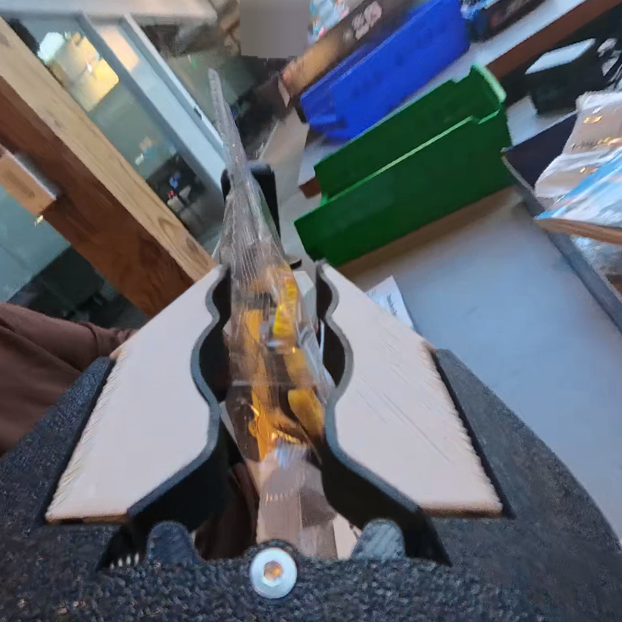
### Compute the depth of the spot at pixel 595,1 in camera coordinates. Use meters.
Depth: 0.617 meters.

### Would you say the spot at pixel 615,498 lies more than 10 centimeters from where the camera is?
Yes

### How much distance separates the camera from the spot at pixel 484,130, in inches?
Estimated at 18.6 inches.

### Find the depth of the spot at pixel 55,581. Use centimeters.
The camera is 5.1 centimeters from the spot at pixel 55,581.

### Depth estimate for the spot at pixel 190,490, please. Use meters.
0.067 meters from the camera.

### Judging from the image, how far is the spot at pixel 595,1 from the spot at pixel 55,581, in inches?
~33.5 inches

